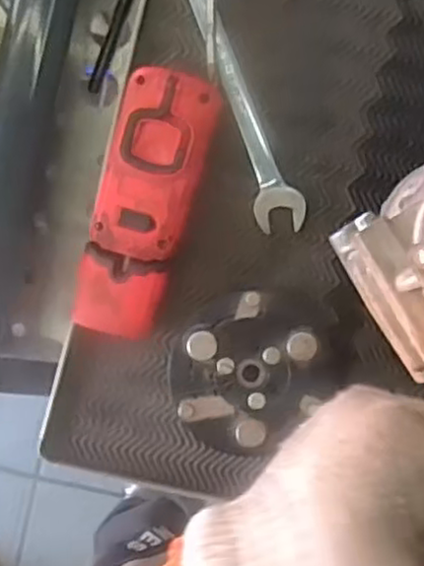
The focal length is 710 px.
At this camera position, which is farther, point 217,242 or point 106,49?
point 106,49

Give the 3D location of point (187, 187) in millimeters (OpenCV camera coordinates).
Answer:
(-14, -58, 430)

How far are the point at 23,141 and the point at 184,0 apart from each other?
0.145 m

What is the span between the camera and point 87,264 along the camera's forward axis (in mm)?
437

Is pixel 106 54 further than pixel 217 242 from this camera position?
Yes

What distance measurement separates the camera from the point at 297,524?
0.228m

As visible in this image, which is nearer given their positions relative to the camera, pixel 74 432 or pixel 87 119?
pixel 74 432

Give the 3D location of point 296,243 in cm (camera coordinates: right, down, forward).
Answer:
(5.5, -2.6, 45.4)

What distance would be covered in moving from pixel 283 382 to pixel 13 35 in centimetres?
28.3

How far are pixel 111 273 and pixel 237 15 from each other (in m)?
0.178

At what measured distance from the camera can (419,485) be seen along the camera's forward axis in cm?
21.8

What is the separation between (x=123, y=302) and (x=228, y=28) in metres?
0.182

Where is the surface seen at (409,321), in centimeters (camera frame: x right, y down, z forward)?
(9.8, 1.9, 34.5)

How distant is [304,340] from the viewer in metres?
0.434

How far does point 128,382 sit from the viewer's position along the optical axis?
46.2cm

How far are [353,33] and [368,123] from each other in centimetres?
5.7

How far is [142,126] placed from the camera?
427 mm

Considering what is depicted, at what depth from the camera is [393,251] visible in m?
0.341

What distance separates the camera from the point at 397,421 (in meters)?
0.226

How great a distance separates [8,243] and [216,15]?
20.8 centimetres

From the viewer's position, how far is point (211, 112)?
428mm
